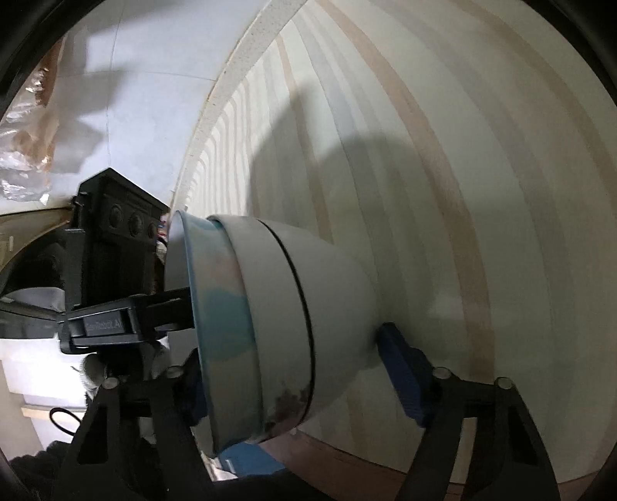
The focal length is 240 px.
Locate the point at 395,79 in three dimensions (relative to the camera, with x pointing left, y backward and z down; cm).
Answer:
(-5.3, -10.8, -11.0)

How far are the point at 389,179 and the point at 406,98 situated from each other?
5.2 centimetres

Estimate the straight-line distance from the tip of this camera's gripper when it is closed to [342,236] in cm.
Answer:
6.0

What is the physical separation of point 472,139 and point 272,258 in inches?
4.21

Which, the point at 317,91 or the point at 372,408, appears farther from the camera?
the point at 317,91

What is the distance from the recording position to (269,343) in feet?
0.243

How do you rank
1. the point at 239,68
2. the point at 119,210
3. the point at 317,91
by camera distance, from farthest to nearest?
the point at 239,68
the point at 317,91
the point at 119,210

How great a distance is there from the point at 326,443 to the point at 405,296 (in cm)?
16.3

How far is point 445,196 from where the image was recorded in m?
0.097

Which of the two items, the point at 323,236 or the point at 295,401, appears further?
the point at 323,236

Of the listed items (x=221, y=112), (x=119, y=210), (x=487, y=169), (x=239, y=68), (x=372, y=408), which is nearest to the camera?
(x=487, y=169)

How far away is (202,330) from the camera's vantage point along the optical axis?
2.37 inches

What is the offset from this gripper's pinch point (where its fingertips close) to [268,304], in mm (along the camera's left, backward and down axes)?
(15, 50, -21)

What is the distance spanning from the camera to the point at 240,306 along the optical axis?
0.236 ft

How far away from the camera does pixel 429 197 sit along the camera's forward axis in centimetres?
10.4

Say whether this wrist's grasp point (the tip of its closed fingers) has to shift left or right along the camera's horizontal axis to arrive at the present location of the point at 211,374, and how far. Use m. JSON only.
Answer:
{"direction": "left", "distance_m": 0.029}

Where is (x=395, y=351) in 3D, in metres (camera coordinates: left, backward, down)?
(-0.037, -0.092, 0.039)

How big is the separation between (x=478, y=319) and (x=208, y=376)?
0.110 m

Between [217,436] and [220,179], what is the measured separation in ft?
1.175

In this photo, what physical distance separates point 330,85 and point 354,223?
115 mm

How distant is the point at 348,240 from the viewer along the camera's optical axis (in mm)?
149

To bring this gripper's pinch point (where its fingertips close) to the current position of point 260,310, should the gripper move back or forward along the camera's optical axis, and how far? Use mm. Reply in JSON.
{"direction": "back", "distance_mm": 53}

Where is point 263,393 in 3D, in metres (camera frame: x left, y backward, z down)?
(0.015, -0.072, 0.046)

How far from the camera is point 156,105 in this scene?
28.6 cm

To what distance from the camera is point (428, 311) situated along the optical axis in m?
0.107

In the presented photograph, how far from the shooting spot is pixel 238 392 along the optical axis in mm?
65
